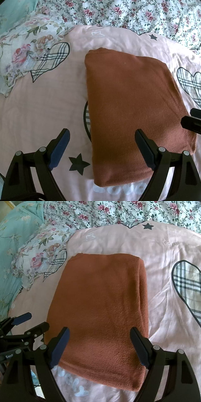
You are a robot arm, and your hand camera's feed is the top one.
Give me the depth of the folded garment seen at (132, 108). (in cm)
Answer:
16.8 cm from the camera.
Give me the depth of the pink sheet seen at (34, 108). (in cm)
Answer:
21.5 cm from the camera.
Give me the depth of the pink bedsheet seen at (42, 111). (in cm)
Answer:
21.1 cm from the camera.
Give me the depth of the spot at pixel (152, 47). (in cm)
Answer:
28.8 cm from the camera.
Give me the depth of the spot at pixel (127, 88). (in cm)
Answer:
18.9 cm from the camera.
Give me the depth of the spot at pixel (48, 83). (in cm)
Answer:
25.2 cm from the camera.
